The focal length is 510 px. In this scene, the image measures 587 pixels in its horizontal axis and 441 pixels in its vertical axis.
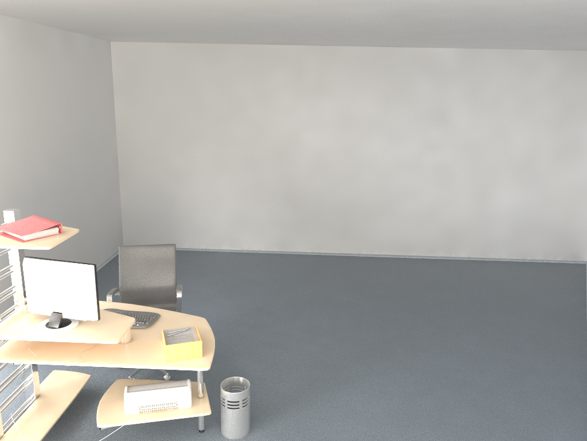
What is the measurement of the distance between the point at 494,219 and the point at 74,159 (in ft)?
18.9

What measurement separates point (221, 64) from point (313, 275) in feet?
10.4

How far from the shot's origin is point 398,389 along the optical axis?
166 inches

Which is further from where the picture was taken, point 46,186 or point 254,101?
point 254,101

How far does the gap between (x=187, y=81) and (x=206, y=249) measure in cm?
246

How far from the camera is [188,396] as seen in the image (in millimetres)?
3410

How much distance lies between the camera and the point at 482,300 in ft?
20.1

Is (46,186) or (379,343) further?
(46,186)

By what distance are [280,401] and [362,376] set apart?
2.61 feet

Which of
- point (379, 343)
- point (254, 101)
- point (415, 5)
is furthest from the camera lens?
point (254, 101)

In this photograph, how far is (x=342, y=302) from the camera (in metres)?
5.96

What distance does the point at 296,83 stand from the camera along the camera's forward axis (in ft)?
23.3

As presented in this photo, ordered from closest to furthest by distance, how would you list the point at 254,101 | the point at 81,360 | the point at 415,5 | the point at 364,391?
the point at 81,360, the point at 415,5, the point at 364,391, the point at 254,101

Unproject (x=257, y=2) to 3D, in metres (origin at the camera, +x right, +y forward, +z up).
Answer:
(-0.26, 3.64, 1.56)

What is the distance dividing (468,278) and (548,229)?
1.66 m

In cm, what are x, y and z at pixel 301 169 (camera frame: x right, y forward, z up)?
(12, 738, 75)

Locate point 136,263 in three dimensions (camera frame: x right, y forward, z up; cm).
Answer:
(-137, 442, -38)

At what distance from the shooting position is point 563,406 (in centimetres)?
404

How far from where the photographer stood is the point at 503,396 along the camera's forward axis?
4.16 meters

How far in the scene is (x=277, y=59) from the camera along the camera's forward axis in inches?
277

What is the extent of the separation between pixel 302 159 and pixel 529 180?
3281 millimetres

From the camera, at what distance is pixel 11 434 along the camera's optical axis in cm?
338

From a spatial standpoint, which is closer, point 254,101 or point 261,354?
point 261,354
